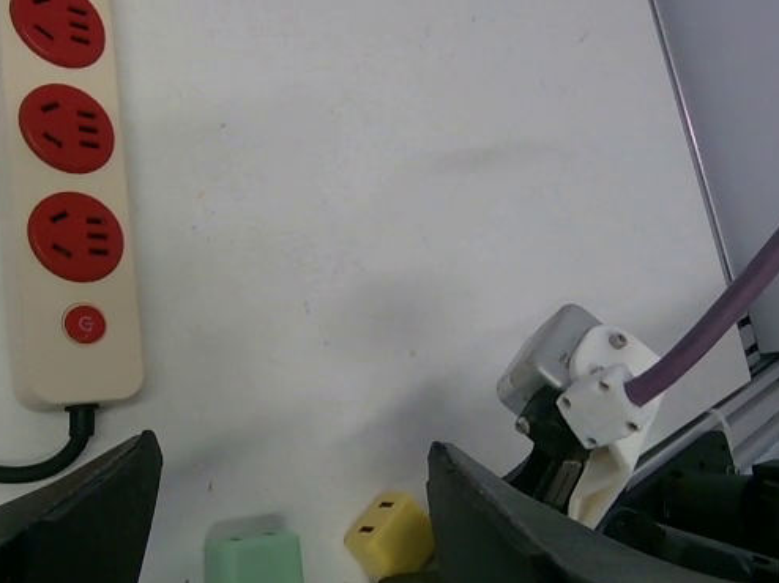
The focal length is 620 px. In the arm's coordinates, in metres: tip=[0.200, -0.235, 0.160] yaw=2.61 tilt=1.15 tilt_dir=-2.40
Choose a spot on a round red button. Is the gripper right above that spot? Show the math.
Round red button: pixel (85, 326)
Going straight down, the gripper lands at: (122, 467)
Offset right in the image ≈ -0.026 m
Offset up in the image ≈ 0.053 m
Image right, in the arm's axes = (cos(yaw), sin(yaw)) = (cos(2.61), sin(2.61)) = (-0.862, 0.507)
Image up, in the arm's axes = (-sin(yaw), cos(yaw)) = (-0.507, -0.862)
Move = offset right × image right + offset up × image up = -0.026 × (-0.862, 0.507) + 0.053 × (-0.507, -0.862) = (-0.004, -0.059) m
New position = tip + move = (0.200, -0.235) + (-0.004, -0.059) = (0.196, -0.294) m
Length of the move = √((-0.004)² + (-0.059)²) = 0.059 m
Lined up (within 0.02 m)? 0.059 ≥ 0.02, so no
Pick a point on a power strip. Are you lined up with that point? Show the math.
Power strip: pixel (68, 240)
Going straight down, the gripper lands at: (122, 467)
Offset right in the image ≈ -0.036 m
Offset up in the image ≈ 0.085 m
Image right, in the arm's axes = (cos(yaw), sin(yaw)) = (cos(2.61), sin(2.61)) = (-0.862, 0.507)
Image up, in the arm's axes = (-sin(yaw), cos(yaw)) = (-0.507, -0.862)
Move = offset right × image right + offset up × image up = -0.036 × (-0.862, 0.507) + 0.085 × (-0.507, -0.862) = (-0.012, -0.092) m
New position = tip + move = (0.200, -0.235) + (-0.012, -0.092) = (0.188, -0.327) m
Length of the move = √((-0.012)² + (-0.092)²) = 0.093 m
Lined up (within 0.02 m)? 0.093 ≥ 0.02, so no
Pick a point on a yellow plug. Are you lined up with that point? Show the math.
Yellow plug: pixel (390, 539)
Going straight down, the gripper lands at: (122, 467)
Offset right in the image ≈ 0.130 m
Offset up in the image ≈ -0.034 m
Image right, in the arm's axes = (cos(yaw), sin(yaw)) = (cos(2.61), sin(2.61)) = (-0.862, 0.507)
Image up, in the arm's axes = (-sin(yaw), cos(yaw)) = (-0.507, -0.862)
Move = offset right × image right + offset up × image up = 0.130 × (-0.862, 0.507) + (-0.034) × (-0.507, -0.862) = (-0.095, 0.095) m
New position = tip + move = (0.200, -0.235) + (-0.095, 0.095) = (0.105, -0.140) m
Length of the move = √((-0.095)² + 0.095²) = 0.134 m
Lined up (within 0.02 m)? 0.134 ≥ 0.02, so no
